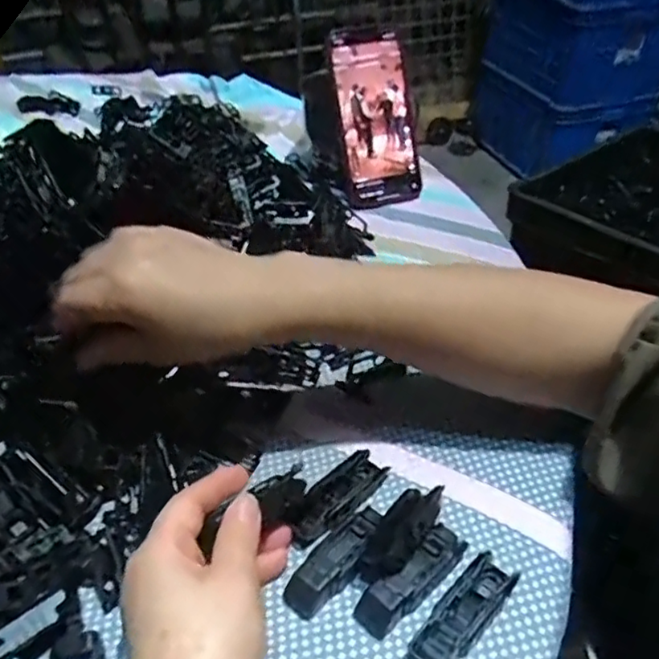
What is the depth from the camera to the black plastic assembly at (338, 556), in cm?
31.2
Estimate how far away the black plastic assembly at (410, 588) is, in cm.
30.5
